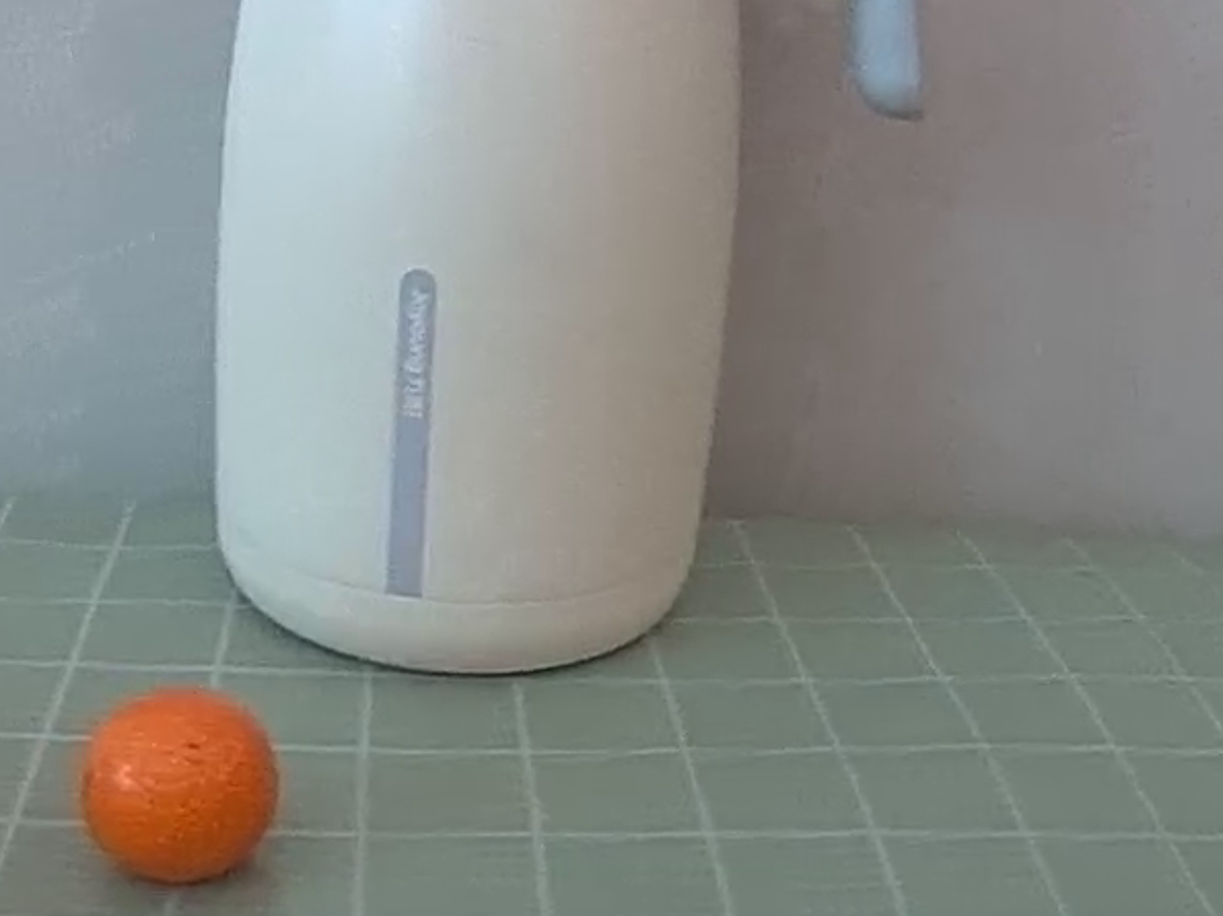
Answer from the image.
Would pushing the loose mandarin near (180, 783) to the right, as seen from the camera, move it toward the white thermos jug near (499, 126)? Yes
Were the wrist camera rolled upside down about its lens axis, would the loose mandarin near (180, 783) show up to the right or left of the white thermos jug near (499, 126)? Right
